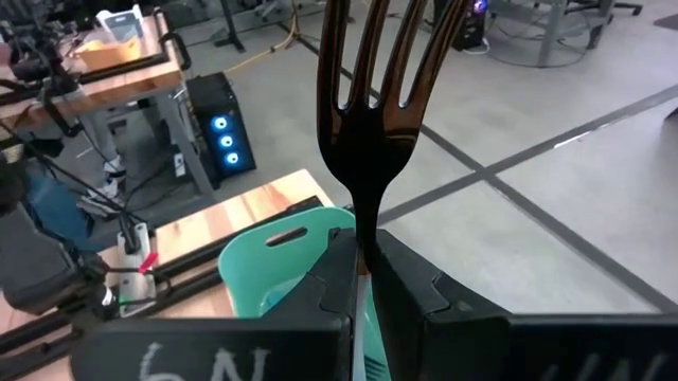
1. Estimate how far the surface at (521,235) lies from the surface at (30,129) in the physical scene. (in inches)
77.9
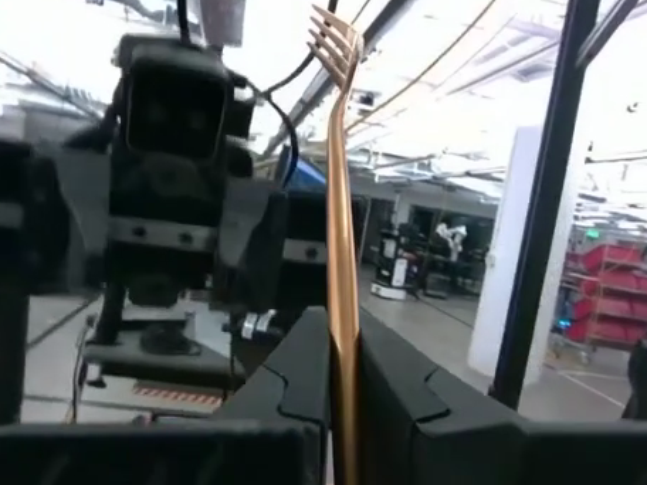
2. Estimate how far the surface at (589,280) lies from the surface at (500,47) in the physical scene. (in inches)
108.8
